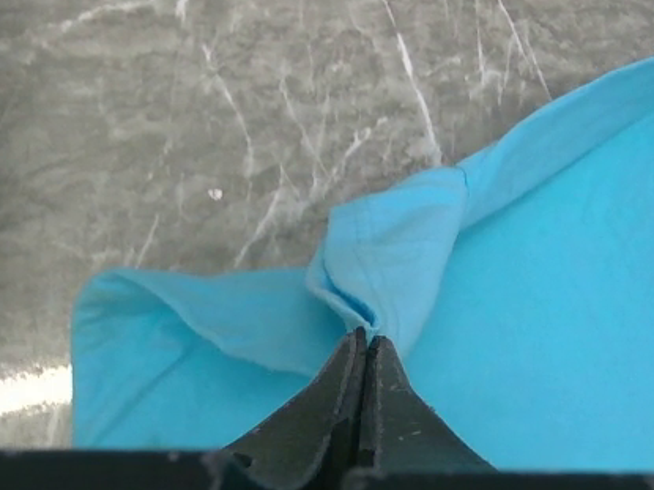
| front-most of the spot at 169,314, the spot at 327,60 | the spot at 169,314 |
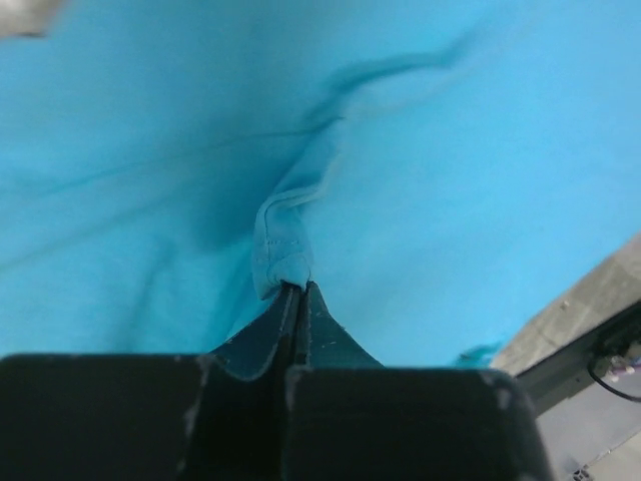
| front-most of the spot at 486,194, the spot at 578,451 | the spot at 486,194 |
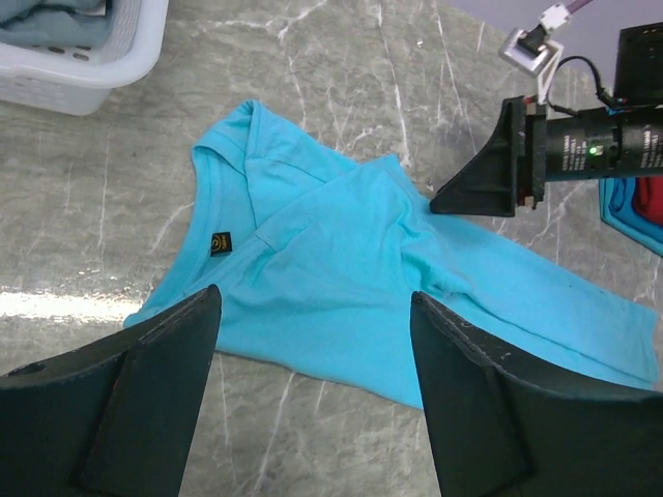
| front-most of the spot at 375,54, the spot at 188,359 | the spot at 188,359 |
